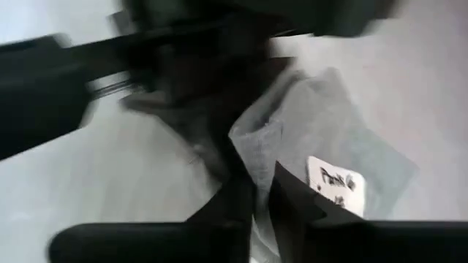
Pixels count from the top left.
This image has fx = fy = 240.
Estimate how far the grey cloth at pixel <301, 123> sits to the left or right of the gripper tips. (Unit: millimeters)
38 to the right
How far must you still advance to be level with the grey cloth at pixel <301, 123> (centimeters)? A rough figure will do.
7
